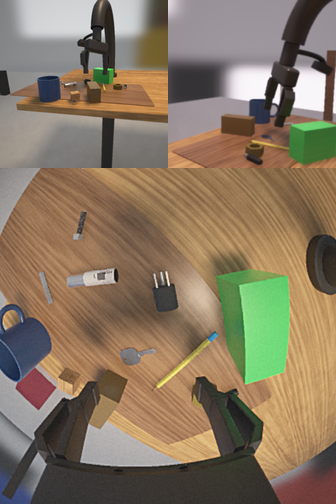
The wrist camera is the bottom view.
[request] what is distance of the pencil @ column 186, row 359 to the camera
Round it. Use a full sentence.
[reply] The estimated depth of the pencil @ column 186, row 359 from the camera is 22cm.
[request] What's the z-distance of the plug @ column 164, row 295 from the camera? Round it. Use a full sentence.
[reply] From where the picture was taken, the plug @ column 164, row 295 is about 17cm away.
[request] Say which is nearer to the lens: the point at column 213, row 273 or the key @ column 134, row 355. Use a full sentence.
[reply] For the point at column 213, row 273 versus the key @ column 134, row 355, closer to the camera is the point at column 213, row 273.
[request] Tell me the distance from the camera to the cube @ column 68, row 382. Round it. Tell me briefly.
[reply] The cube @ column 68, row 382 is at a depth of 23cm.
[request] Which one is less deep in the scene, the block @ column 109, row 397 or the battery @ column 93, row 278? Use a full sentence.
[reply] Between the block @ column 109, row 397 and the battery @ column 93, row 278, the one more in the foreground is the battery.
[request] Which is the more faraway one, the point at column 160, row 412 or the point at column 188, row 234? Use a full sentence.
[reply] Out of the point at column 160, row 412 and the point at column 188, row 234, the one further from the camera is the point at column 160, row 412.
